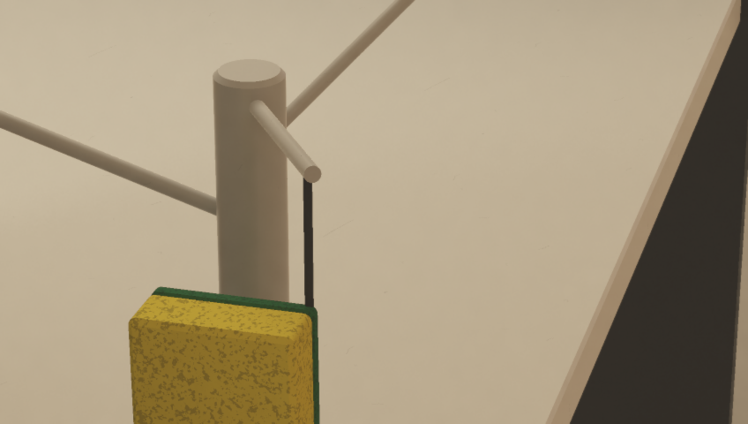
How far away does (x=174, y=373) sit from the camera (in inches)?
35.67

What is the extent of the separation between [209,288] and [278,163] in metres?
0.415

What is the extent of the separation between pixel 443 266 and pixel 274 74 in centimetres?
45.6

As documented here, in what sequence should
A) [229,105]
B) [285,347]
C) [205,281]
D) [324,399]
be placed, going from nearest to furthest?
1. [285,347]
2. [229,105]
3. [324,399]
4. [205,281]

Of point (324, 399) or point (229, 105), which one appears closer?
point (229, 105)

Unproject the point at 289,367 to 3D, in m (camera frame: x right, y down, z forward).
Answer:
(-0.029, 0.053, 0.892)

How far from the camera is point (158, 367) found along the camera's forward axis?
90.7 cm

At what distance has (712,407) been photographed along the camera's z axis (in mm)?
1979

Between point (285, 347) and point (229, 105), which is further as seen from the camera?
point (229, 105)

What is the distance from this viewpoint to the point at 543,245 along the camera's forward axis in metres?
1.441

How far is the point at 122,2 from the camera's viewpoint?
1.806 m

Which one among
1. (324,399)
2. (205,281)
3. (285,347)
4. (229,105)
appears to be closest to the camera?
(285,347)

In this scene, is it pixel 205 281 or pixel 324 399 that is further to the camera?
pixel 205 281

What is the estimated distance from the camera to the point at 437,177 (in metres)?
1.526

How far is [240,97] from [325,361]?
367 millimetres

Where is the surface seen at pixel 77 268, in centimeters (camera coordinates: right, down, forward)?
(-16.2, 3.1, 141.5)

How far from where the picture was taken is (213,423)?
0.910 m

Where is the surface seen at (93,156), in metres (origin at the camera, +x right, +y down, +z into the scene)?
(-0.109, -0.021, 1.008)

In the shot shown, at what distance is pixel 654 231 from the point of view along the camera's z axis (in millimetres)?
1934

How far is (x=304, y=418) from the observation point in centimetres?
91.1

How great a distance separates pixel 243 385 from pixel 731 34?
975mm

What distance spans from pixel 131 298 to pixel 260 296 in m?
0.389
